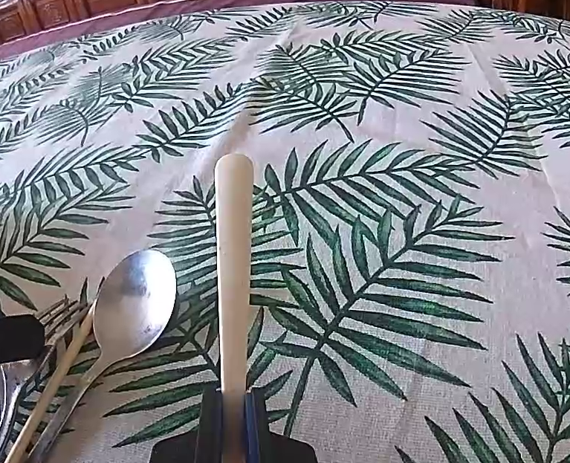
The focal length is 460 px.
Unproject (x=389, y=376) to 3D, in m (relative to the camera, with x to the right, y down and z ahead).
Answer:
(0.040, 0.052, 0.161)

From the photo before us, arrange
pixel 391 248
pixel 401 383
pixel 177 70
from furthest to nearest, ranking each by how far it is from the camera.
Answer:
pixel 177 70 > pixel 391 248 > pixel 401 383

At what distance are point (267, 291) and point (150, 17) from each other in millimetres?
1024

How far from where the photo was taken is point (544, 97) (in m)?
0.30

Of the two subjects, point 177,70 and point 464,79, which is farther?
point 177,70

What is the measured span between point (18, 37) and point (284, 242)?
1.62m

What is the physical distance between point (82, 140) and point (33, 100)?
17.1 centimetres

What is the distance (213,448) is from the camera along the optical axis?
88mm

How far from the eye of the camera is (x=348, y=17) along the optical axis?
1.461 ft

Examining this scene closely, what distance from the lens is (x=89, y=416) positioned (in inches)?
6.36

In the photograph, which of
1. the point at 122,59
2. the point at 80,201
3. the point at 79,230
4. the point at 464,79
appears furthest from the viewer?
the point at 122,59

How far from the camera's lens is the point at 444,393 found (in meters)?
0.15

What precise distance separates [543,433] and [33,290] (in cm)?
24.9

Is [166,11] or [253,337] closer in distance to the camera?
[253,337]

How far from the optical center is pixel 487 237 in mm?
203

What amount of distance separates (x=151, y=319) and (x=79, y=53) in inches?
19.50

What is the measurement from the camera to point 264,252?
21.6 cm

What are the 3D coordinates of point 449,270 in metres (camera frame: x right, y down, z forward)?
(0.073, 0.016, 0.193)

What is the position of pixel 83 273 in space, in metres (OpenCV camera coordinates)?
(-0.105, 0.020, 0.223)

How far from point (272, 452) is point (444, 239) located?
147mm

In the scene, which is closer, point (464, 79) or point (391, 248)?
point (391, 248)

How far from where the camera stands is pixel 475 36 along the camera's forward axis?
388 mm

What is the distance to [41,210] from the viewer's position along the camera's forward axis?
0.872ft
